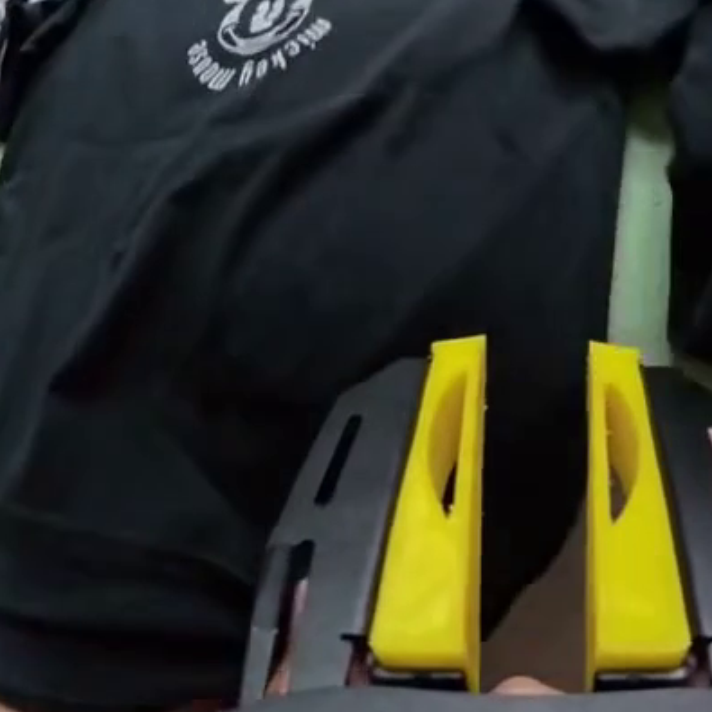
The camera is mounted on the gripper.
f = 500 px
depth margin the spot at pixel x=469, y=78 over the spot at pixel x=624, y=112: 4.1 centimetres
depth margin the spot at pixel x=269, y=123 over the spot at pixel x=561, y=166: 8.8 centimetres
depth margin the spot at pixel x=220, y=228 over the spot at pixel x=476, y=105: 4.3 centimetres
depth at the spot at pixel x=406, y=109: 25.1 centimetres
